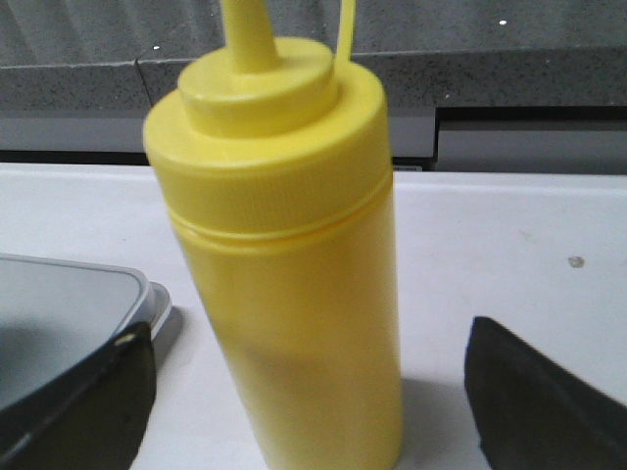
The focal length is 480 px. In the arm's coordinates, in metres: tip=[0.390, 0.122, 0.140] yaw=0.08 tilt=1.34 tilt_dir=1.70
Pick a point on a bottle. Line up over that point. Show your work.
Bottle: at (295, 275)
Spot straight below the gripper: (320, 354)
Error right in the image: about -0.001 m
Error up in the image: about 0.006 m
Image right, in the arm's axes = (cos(yaw), sin(yaw)) = (cos(0.08), sin(0.08)) = (0.997, 0.080)
Image up, in the arm's axes = (-sin(yaw), cos(yaw)) = (-0.080, 0.997)
Move = error right * image right + error up * image up = -0.001 * (0.997, 0.080) + 0.006 * (-0.080, 0.997) = (-0.001, 0.006) m
Goal = tip + move = (0.390, 0.122) + (-0.001, 0.006) = (0.389, 0.128) m
Length of the move = sqrt((-0.001)^2 + 0.006^2) = 0.006 m
Lined up before the move (within 0.02 m)? 0.006 < 0.02, so yes
